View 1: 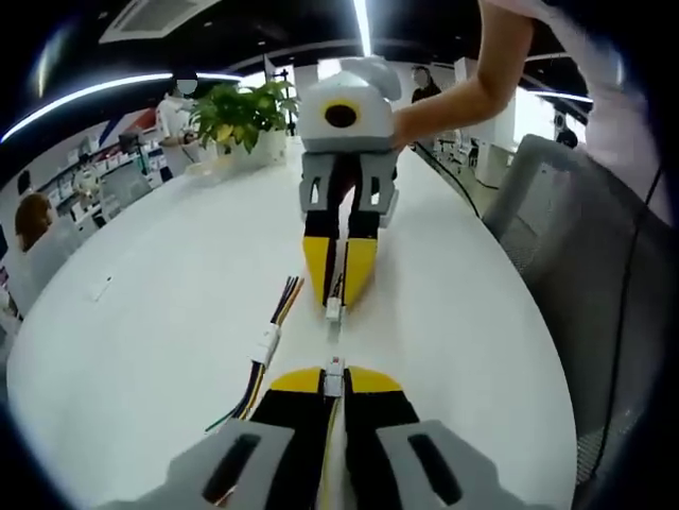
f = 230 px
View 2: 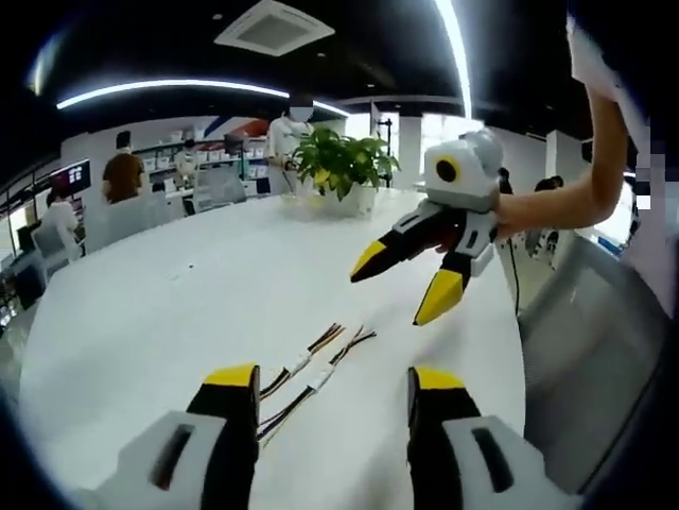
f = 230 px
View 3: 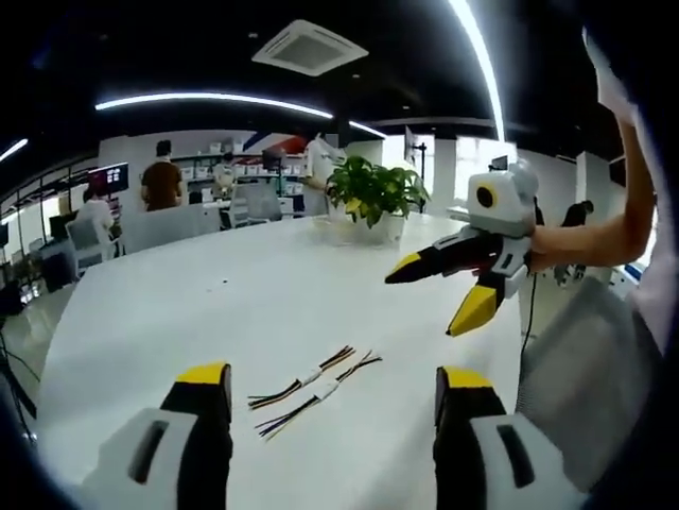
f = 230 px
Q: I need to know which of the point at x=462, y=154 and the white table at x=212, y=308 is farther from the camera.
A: the point at x=462, y=154
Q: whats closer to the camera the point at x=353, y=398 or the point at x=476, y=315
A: the point at x=476, y=315
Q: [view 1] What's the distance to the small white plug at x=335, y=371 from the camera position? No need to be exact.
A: about 114 mm
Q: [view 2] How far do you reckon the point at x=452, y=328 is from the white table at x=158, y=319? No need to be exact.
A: about 415 mm
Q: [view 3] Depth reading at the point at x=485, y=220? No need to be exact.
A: about 202 mm
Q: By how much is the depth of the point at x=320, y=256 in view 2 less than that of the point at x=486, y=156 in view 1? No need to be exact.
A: 2190 mm
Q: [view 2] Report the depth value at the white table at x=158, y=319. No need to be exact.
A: about 240 mm
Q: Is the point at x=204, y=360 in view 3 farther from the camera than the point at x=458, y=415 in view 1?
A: yes
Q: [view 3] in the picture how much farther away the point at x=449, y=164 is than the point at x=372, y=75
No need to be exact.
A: about 1729 mm
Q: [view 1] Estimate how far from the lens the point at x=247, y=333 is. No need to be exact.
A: about 161 mm
